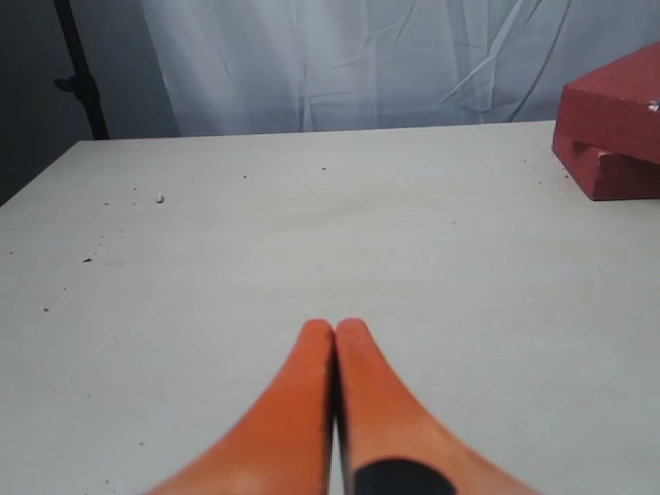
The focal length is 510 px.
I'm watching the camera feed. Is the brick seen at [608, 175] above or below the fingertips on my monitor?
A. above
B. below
A
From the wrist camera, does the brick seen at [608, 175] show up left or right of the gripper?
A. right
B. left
A
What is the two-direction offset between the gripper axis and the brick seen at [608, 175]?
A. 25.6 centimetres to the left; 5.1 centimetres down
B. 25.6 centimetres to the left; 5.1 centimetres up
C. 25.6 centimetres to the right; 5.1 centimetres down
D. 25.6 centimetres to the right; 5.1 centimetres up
C
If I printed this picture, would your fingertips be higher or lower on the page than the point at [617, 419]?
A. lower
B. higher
B
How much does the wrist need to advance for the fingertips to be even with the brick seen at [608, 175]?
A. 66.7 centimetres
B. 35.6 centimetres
B
